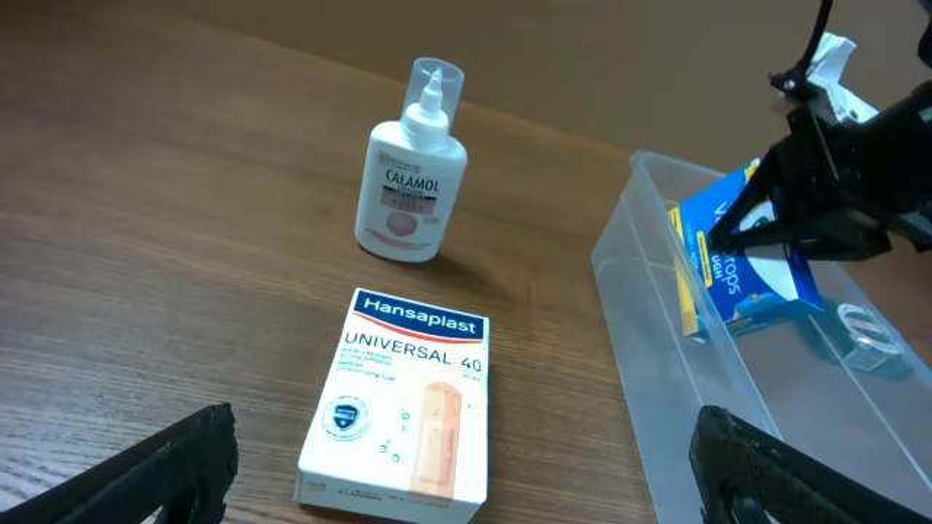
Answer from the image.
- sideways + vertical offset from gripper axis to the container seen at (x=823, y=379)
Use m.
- 0.230m right; 0.127m down
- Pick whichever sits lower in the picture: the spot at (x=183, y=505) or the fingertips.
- the spot at (x=183, y=505)
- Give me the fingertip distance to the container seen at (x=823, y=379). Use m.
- about 0.312m
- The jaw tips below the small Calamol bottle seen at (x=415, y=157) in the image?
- yes
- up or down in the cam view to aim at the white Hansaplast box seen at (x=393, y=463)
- down
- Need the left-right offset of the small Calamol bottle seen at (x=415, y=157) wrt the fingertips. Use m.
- 0.031m left
